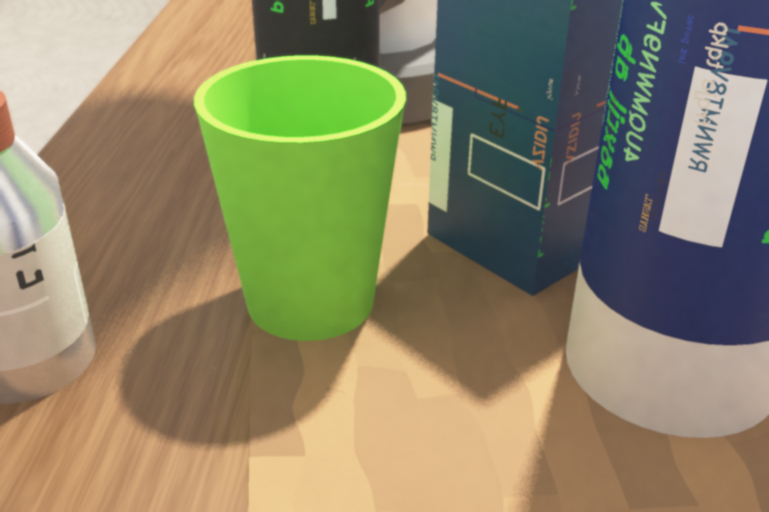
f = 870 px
With the gripper opened to 1 in, will the cup @ (303, 186) fit between the fingers? Yes or no?
No

Compute the real length of the cup @ (303, 186). Answer in inches. Number only.
4.1

